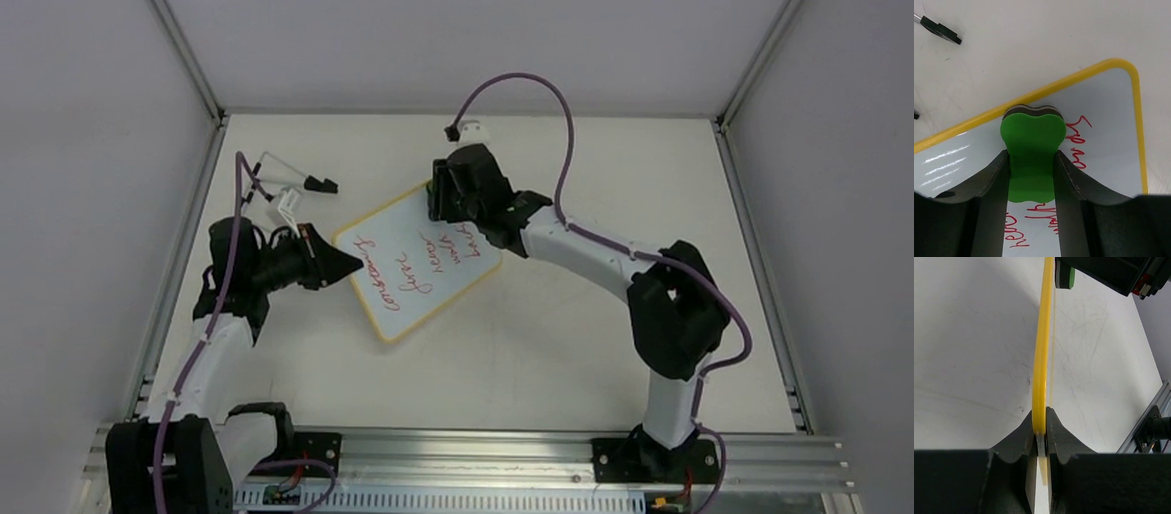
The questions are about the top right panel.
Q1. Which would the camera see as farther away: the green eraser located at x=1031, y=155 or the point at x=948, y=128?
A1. The point at x=948, y=128

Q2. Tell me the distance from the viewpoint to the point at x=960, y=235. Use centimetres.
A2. 5.5 cm

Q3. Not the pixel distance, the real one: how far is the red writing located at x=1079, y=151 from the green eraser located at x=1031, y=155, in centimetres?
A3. 5.2 cm

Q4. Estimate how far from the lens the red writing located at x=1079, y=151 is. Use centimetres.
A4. 17.5 cm

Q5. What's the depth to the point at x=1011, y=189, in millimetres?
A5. 150 mm

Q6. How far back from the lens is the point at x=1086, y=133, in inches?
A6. 6.6 in

